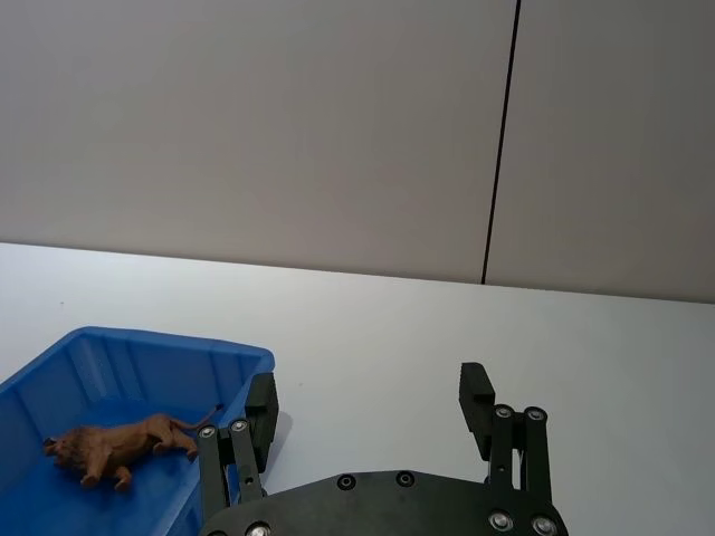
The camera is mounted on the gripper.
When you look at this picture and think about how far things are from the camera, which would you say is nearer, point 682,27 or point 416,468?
point 416,468
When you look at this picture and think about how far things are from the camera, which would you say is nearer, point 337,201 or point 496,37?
point 496,37
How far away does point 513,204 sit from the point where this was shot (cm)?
51.7
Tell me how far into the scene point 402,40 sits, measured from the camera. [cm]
45.8
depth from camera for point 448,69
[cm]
46.2
